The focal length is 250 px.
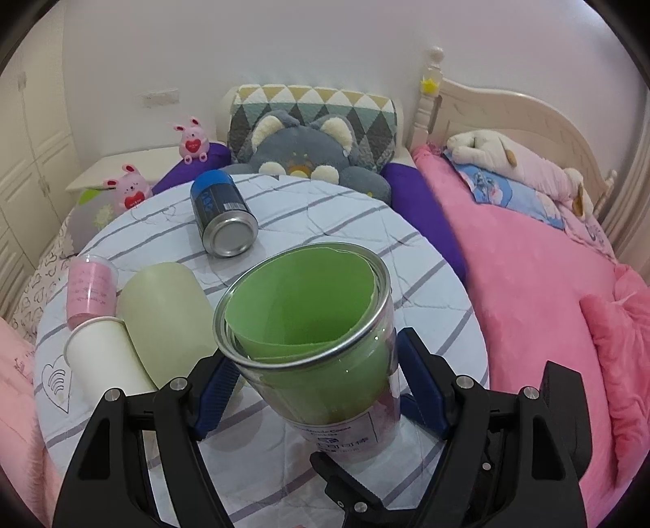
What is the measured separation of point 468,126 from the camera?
34.46 inches

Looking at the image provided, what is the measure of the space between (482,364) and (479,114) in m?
1.16

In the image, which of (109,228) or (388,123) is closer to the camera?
(109,228)

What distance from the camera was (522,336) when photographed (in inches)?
15.69

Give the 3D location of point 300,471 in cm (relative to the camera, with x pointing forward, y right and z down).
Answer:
(13.6, -1.3, 14.8)

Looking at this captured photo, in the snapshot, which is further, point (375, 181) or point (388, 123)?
point (388, 123)

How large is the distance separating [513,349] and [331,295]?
1.667ft

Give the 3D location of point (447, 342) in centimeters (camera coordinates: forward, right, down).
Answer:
(21.8, 12.9, 7.5)

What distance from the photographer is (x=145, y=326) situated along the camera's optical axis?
0.14m

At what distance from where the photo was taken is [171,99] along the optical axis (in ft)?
2.94

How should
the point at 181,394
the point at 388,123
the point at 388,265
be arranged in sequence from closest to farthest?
the point at 181,394 → the point at 388,265 → the point at 388,123

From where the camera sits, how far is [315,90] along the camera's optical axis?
834 mm

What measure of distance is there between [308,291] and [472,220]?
730 millimetres

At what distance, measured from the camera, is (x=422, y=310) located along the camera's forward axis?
24.4cm

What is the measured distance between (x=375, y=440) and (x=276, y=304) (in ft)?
0.29

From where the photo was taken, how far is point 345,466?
0.14 metres

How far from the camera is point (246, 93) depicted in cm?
81.6

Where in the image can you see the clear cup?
(313,325)
